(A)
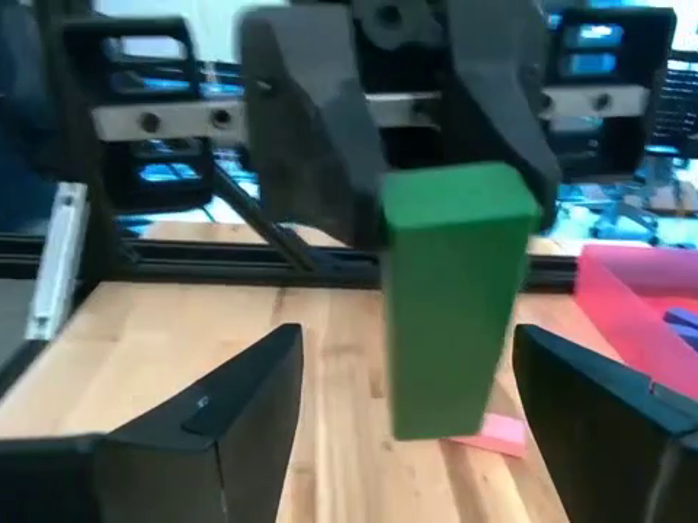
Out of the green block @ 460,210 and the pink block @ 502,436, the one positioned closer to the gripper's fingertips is the green block.
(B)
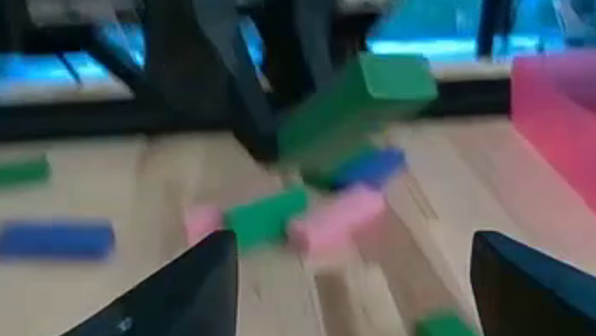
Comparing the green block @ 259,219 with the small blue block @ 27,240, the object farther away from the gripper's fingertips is the small blue block.
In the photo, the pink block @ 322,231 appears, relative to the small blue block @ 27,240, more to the right.
